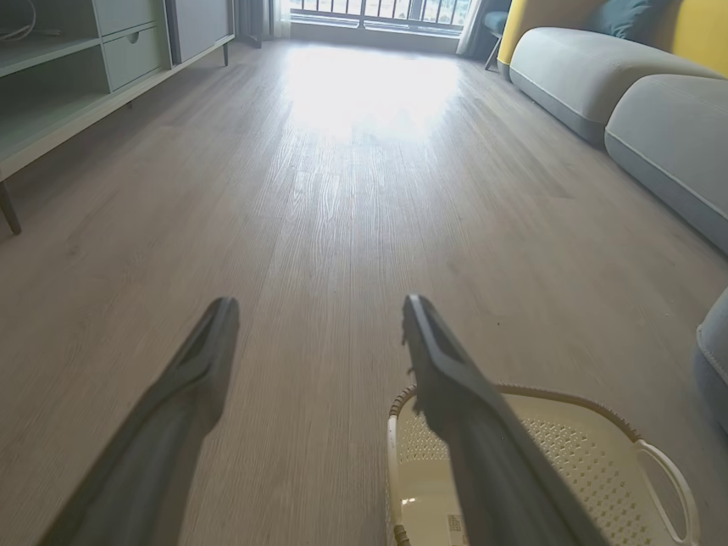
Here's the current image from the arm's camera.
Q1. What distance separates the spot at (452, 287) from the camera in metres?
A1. Estimated at 0.91 m.

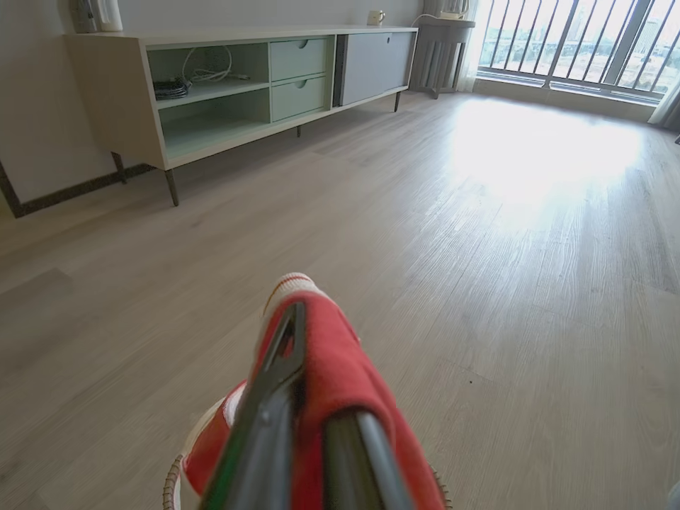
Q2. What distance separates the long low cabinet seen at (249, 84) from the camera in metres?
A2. Estimated at 1.31 m.

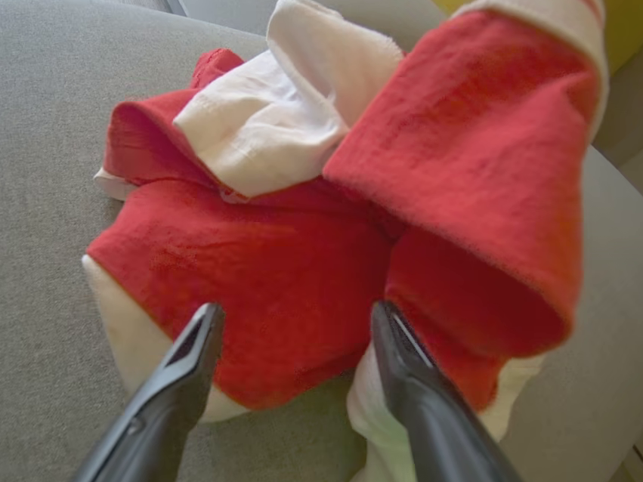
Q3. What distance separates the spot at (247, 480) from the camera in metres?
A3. Estimated at 0.14 m.

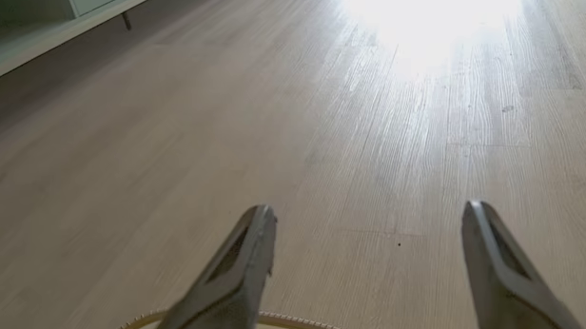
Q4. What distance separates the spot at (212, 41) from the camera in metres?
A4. Estimated at 1.72 m.

